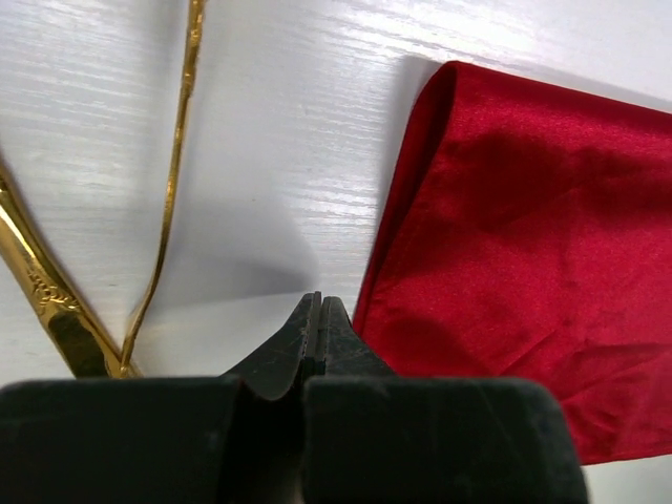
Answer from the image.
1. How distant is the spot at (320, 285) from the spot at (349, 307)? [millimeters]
17 millimeters.
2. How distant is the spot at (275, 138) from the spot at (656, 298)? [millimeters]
225 millimeters.
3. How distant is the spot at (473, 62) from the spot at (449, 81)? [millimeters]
10 millimeters.
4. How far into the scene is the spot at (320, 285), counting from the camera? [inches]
6.3 inches.
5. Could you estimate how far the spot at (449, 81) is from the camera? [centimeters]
13.4 centimeters.
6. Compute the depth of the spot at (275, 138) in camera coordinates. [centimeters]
12.8 centimeters.
